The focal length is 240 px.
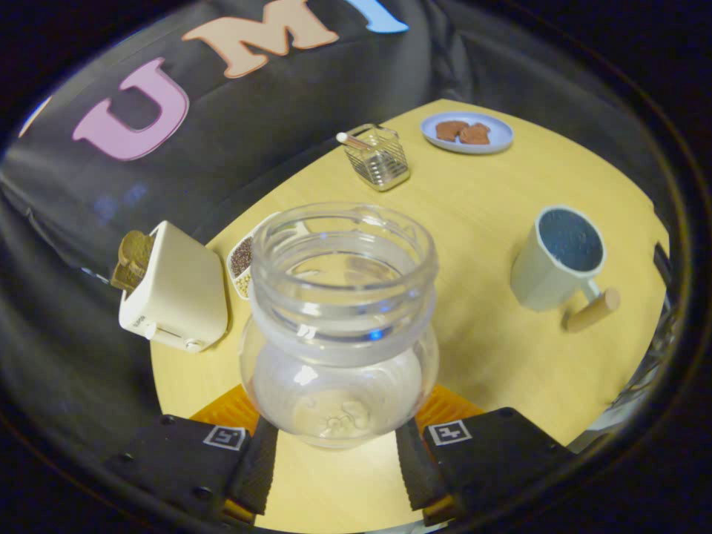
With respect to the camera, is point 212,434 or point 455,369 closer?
point 212,434

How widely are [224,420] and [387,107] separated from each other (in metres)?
0.82

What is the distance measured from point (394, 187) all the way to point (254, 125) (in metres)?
0.41

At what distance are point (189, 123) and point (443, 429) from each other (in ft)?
2.27

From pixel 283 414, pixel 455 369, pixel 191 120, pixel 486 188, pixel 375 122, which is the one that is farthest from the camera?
pixel 375 122

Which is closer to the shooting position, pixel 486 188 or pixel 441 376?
pixel 441 376

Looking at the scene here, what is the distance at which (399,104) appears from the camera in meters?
0.58

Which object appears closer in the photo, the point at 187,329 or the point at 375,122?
the point at 187,329

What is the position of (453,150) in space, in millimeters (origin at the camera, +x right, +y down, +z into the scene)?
(187, -251, 380)

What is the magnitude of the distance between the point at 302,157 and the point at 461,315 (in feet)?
1.95

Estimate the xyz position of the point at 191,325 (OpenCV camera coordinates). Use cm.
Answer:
(-23.6, 9.6, 28.3)

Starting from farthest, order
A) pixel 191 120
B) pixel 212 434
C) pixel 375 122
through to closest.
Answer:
1. pixel 375 122
2. pixel 191 120
3. pixel 212 434

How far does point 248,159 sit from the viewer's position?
20.72 inches

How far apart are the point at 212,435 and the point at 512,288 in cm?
29.6

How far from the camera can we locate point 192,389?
30.2cm

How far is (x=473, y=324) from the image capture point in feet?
0.79

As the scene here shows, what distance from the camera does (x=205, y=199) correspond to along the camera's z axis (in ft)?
1.76

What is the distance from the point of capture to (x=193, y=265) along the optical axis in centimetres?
33.3

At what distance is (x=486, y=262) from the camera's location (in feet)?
0.89

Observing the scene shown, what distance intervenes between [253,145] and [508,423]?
692 mm

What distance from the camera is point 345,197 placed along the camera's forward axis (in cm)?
40.2

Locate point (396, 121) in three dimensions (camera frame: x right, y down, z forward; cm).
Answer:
(11.1, -42.6, 50.9)

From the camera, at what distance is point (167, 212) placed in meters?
0.49
